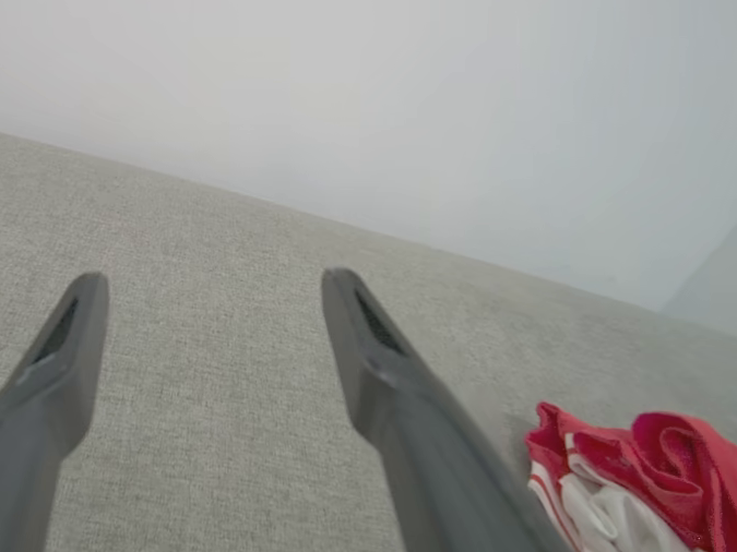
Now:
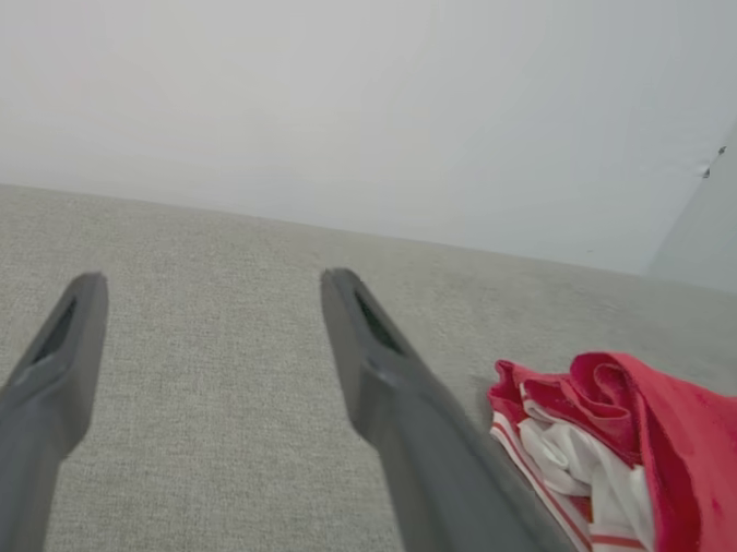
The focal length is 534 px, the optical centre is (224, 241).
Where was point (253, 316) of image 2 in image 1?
[270, 318]
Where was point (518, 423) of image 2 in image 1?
[559, 479]
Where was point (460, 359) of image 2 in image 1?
[493, 393]
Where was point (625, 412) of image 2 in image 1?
[695, 489]
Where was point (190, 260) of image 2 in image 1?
[203, 244]
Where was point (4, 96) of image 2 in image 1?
[17, 39]
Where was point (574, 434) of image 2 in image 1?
[629, 502]
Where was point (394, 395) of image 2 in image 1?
on the gripper
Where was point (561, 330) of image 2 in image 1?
[597, 369]
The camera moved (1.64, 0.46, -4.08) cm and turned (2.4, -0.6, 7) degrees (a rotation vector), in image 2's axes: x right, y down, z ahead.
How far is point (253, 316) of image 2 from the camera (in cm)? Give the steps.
In image 1: (270, 318)
Lens distortion: small
With the camera's turn undone = (270, 318) rotated by (-2.4, 0.6, -7) degrees = (286, 334)
Parallax in x = 286 − 253 = 33 px
Pixels from centre = 286 − 224 = 62 px
Depth = (focal length × move right − pixels from centre × move ahead) ÷ parallax = (534 × 1.64 − 62 × (-4.08)) ÷ 33 = (875.76 − (-252.96)) ÷ 33 = 1128.72 ÷ 33 = 34.2 cm
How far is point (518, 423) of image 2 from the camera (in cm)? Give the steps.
In image 1: (559, 479)
Lens distortion: too large to triangulate
Estimated depth ≈ 27.7 cm
